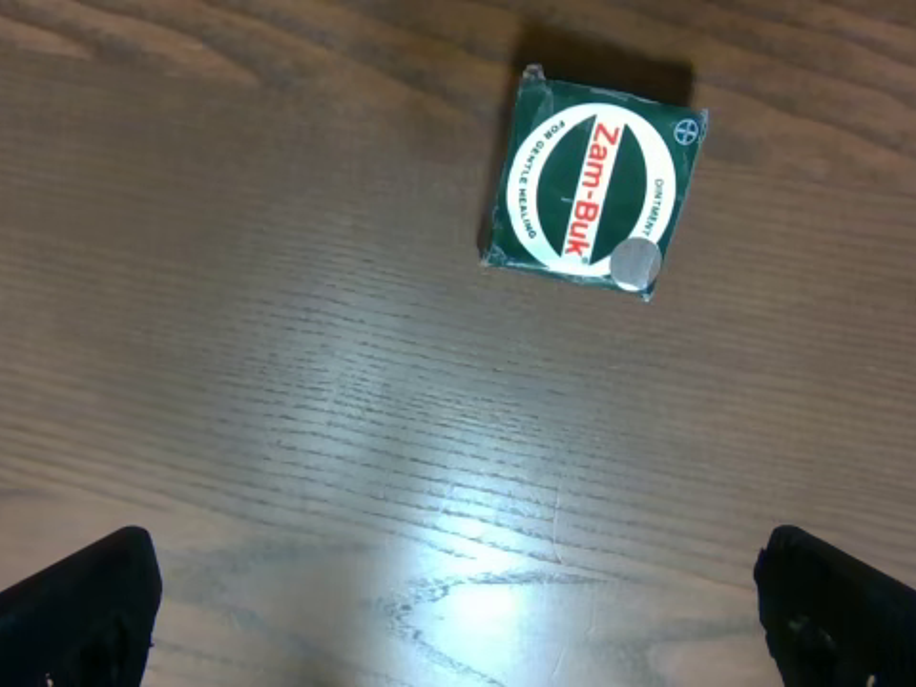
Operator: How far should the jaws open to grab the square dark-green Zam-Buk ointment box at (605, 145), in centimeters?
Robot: 6.0cm.
